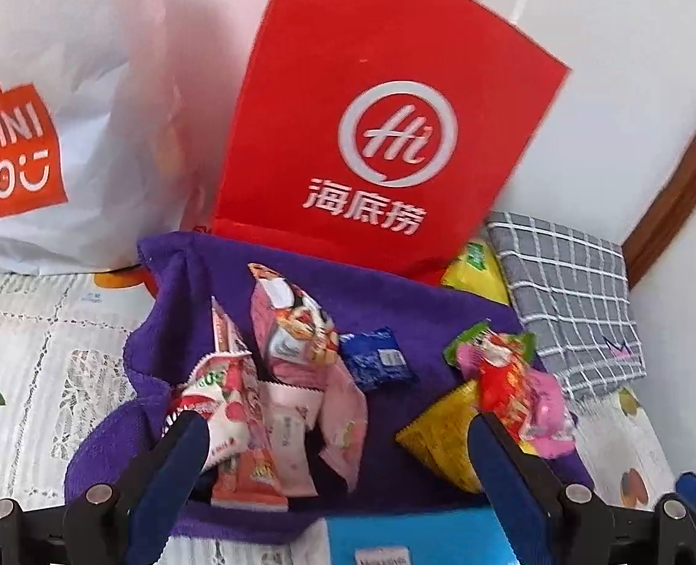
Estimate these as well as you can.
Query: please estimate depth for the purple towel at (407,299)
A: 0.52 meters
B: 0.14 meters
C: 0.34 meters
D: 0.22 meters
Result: C
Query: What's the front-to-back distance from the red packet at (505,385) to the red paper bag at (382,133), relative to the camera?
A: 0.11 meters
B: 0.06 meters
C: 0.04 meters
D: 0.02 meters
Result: C
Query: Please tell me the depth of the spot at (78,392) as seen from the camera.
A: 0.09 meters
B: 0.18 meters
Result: B
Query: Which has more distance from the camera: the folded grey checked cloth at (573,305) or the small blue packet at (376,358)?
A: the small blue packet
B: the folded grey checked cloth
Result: B
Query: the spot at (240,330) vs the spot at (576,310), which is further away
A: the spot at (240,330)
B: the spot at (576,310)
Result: B
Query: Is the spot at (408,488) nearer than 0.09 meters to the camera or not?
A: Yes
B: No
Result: B
